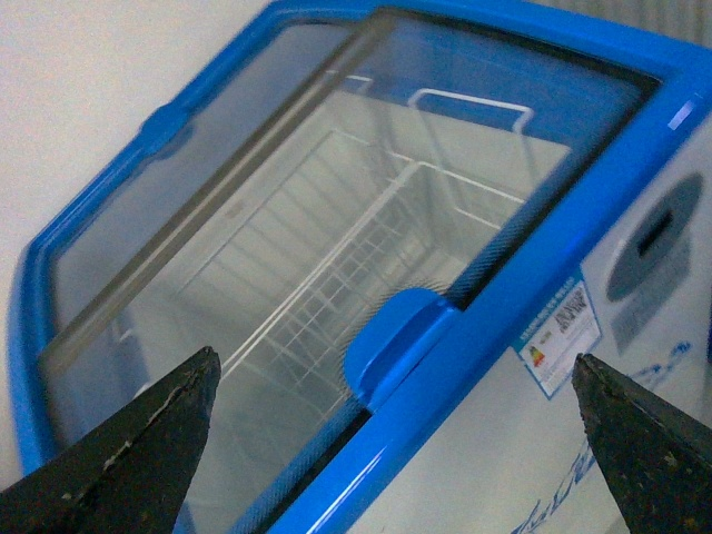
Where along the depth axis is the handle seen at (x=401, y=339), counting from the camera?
About 0.224 meters from the camera.
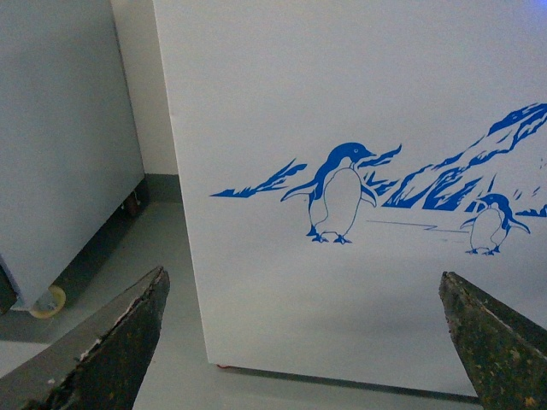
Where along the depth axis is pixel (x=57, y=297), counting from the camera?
About 0.715 meters from the camera.
